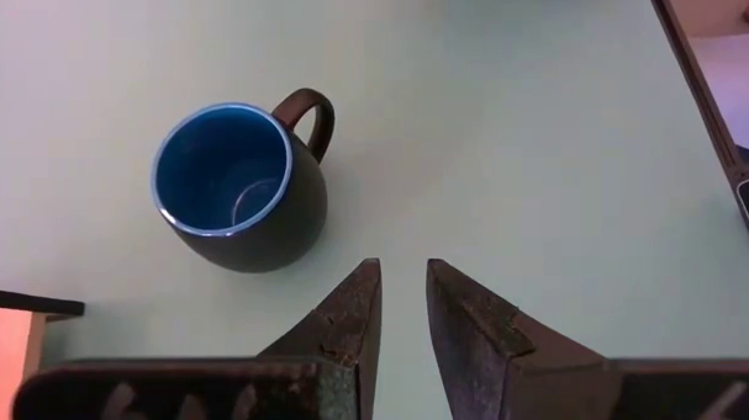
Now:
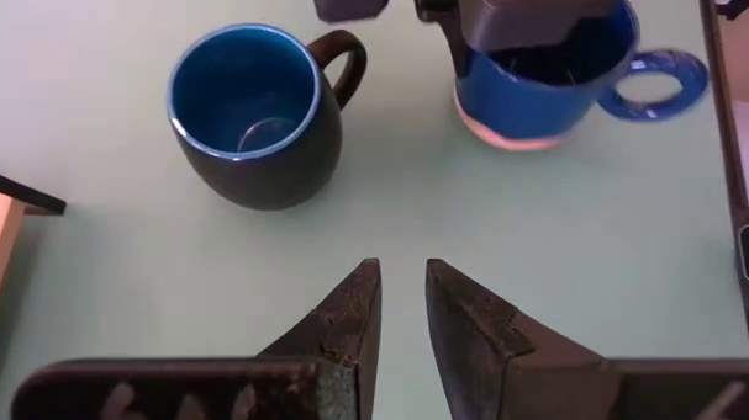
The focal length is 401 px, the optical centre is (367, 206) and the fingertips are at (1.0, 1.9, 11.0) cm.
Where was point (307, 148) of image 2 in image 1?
[291, 209]
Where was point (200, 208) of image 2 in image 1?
[206, 283]
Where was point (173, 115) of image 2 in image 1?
[161, 206]
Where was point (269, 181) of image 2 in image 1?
[265, 244]
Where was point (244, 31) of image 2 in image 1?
[211, 113]
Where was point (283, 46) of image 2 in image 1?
[248, 118]
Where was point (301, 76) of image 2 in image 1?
[272, 142]
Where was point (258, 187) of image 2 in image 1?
[256, 253]
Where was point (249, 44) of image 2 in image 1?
[218, 124]
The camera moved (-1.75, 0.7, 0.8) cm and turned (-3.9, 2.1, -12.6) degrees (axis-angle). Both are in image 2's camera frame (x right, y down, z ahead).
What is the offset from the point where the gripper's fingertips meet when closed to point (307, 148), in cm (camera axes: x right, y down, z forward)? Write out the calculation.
Same point in image 1: (291, 209)
Lens distortion: small
Corrected for the turn = (291, 209) rotated by (3.9, -2.1, 12.6) degrees = (280, 163)
Shift in x = 280 - 307 = -27 px
Pixels from centre = 280 - 367 = -87 px
Depth = (focal length × move right - pixels from centre × move ahead) / shift = (401 × (-1.75) - (-87) × 0.8) / (-27) = (-701.75 - (-69.6)) / (-27) = -632.15 / (-27) = 23.4 cm
Right of the camera = (x - centre x) × depth / focal length = (307 - 367) × 23.4 / 401 = -3.5 cm
Down from the camera = (y - centre y) × depth / focal length = (148 - 206) × 23.4 / 401 = -3.4 cm
Offset = (right, down, depth) - fingertips = (-3.5, -3.4, 23.4) - (1.0, 1.9, 11.0) = (-4.5, -5.3, 12.4) cm
Between the fingers? no
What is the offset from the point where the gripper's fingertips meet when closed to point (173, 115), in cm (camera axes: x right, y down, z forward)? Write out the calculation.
Same point in image 1: (161, 206)
Lens distortion: small
Corrected for the turn = (161, 206) rotated by (3.9, -2.1, 12.6) degrees = (149, 131)
Shift in x = 149 - 173 = -24 px
Pixels from centre = 149 - 367 = -218 px
Depth = (focal length × move right - pixels from centre × move ahead) / shift = (401 × (-1.75) - (-218) × 0.8) / (-24) = (-701.75 - (-174.4)) / (-24) = -527.35 / (-24) = 22.0 cm
Right of the camera = (x - centre x) × depth / focal length = (173 - 367) × 22.0 / 401 = -10.6 cm
Down from the camera = (y - centre y) × depth / focal length = (115 - 206) × 22.0 / 401 = -5.0 cm
Offset = (right, down, depth) - fingertips = (-10.6, -5.0, 22.0) - (1.0, 1.9, 11.0) = (-11.6, -6.9, 11.0) cm
Between the fingers? no
